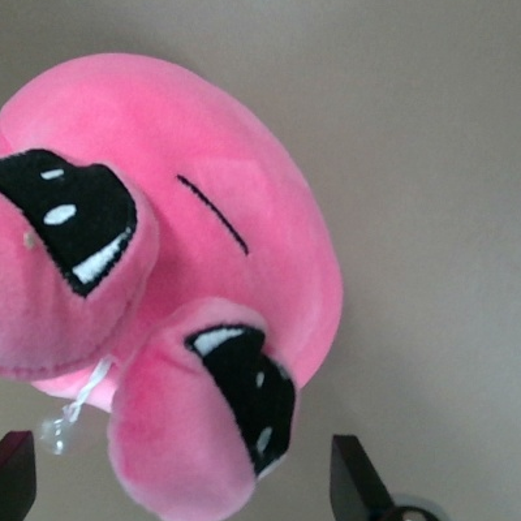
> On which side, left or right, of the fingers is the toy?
Left.
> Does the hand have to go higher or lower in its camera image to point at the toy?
Up.
